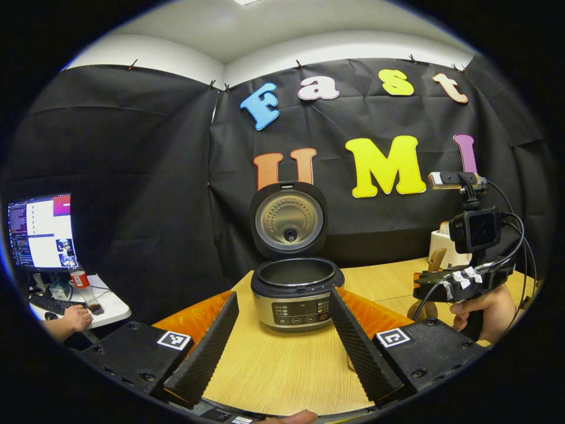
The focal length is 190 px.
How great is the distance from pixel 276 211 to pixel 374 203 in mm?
445

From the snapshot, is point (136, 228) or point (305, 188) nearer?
point (305, 188)

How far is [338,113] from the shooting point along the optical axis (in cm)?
74.6

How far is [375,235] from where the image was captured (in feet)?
2.350

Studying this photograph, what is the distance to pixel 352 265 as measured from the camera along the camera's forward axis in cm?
78.1

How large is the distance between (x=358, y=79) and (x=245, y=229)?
108.7cm

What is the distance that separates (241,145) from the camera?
3.111 ft

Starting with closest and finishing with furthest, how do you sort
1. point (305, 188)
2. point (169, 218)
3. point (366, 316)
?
point (366, 316) < point (305, 188) < point (169, 218)

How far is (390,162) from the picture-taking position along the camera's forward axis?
666 mm

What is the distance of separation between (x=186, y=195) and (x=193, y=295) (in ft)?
1.953

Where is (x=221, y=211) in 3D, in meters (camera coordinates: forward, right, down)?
(0.960, -0.326, -0.006)

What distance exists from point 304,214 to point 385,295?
38.1cm

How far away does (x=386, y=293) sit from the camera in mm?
460

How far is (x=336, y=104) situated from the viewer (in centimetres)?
74.6

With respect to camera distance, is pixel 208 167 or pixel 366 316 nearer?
pixel 366 316

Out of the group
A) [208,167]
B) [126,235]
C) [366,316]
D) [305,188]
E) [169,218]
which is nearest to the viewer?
[366,316]

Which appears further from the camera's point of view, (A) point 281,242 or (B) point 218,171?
(B) point 218,171

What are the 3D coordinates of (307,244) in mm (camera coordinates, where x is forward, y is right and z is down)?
(524, 72, 104)

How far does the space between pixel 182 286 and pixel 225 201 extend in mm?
550

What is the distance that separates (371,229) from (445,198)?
1.275ft

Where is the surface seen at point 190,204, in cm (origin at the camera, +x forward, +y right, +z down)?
(87.2, -47.1, -4.3)

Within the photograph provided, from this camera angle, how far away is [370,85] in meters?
0.653

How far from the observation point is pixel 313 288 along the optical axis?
33.8 centimetres
